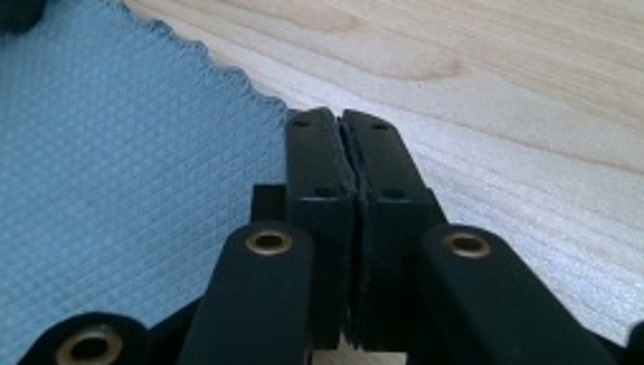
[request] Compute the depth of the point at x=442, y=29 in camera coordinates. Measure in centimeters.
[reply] 15.7 cm
